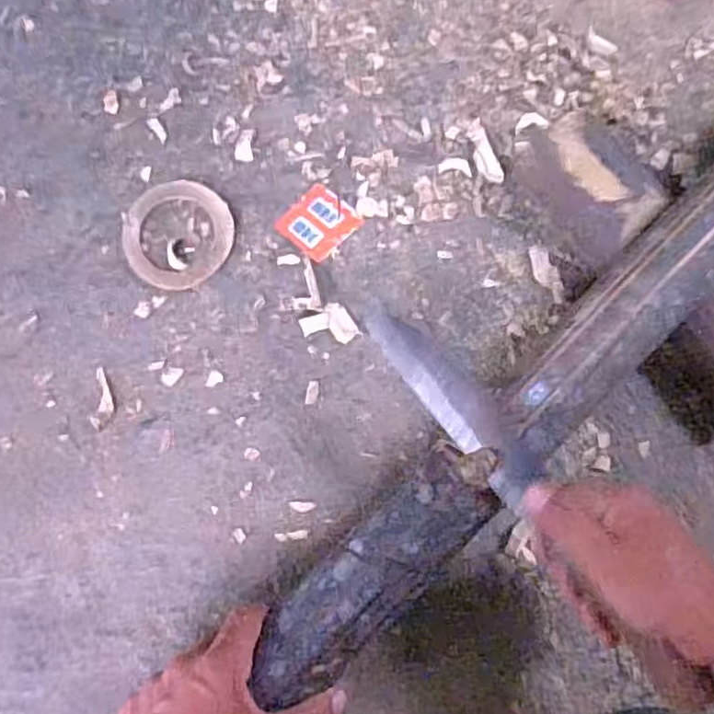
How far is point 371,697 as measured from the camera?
504 mm

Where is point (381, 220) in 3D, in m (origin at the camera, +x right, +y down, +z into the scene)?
(0.021, -0.117, 0.581)

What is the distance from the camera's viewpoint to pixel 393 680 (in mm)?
508

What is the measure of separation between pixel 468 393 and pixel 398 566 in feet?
0.524

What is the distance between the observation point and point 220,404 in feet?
1.801

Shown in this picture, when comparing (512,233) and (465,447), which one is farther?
(512,233)

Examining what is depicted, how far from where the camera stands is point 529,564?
20.39 inches

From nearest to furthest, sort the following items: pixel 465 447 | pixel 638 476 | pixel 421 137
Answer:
pixel 465 447 < pixel 638 476 < pixel 421 137

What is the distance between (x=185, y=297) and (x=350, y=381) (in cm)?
15.5

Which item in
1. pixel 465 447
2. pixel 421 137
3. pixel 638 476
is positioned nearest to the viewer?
pixel 465 447

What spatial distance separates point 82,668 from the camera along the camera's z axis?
509 mm

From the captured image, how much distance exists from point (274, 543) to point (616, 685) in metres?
0.269

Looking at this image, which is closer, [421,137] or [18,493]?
[18,493]

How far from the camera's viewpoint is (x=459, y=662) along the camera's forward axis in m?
0.511

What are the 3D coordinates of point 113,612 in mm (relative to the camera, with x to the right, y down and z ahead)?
(-184, 193, 517)

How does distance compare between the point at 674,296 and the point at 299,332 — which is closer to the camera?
the point at 674,296

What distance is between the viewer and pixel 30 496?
0.538 m

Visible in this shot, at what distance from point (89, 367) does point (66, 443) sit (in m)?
0.063

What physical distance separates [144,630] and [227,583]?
0.228ft

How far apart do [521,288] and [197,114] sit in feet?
1.056

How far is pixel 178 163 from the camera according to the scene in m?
0.595

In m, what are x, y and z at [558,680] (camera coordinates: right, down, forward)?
(0.146, 0.234, 0.500)

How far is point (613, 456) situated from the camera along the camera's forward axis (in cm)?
53.4
